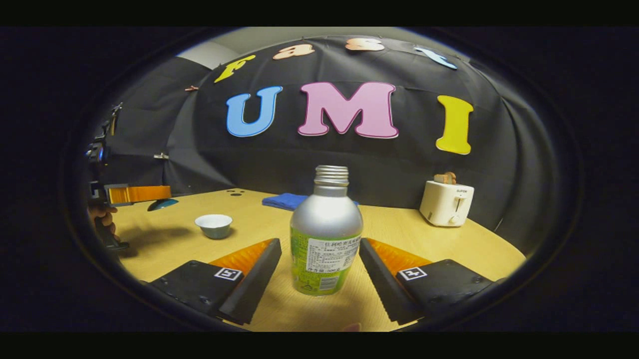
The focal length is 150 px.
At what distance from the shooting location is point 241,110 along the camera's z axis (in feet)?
1.78

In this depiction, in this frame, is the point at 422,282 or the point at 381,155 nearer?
the point at 422,282

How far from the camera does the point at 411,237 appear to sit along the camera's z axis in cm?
30.5

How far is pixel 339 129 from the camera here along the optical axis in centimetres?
51.2

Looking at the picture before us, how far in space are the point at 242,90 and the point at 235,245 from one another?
77.9 cm

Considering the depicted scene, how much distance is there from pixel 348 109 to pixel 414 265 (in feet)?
1.86

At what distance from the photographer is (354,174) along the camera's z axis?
0.56 m

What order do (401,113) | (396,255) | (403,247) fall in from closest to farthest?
(396,255) < (403,247) < (401,113)

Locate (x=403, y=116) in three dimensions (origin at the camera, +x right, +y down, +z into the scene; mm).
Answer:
(311, -317, 420)

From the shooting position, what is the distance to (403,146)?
465mm

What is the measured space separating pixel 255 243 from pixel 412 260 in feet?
0.92

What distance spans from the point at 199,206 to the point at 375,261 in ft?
1.92

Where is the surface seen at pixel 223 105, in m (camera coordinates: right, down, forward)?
(-0.485, -0.491, 0.500)

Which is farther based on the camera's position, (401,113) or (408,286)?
(401,113)

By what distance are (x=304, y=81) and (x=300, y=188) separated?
0.56 m

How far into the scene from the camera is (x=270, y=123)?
568mm

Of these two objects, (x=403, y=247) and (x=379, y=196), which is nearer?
(x=403, y=247)

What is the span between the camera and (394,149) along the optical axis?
0.48 meters

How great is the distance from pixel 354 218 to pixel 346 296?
0.417 ft

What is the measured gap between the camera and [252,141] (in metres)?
0.62

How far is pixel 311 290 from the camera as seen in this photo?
0.13m

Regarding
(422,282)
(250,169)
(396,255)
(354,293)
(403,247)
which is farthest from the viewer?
(250,169)

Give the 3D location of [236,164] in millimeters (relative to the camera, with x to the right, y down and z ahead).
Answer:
(-428, -158, 675)
